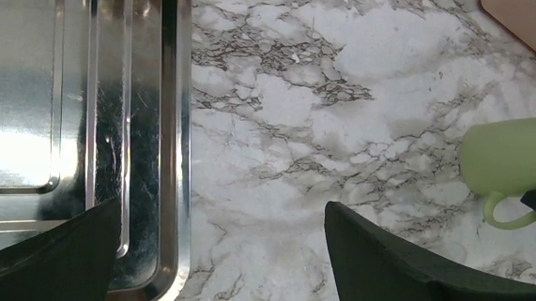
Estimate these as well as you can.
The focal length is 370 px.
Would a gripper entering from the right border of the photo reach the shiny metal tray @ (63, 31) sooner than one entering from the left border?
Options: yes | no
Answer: no
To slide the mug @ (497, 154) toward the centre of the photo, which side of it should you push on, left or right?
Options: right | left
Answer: right
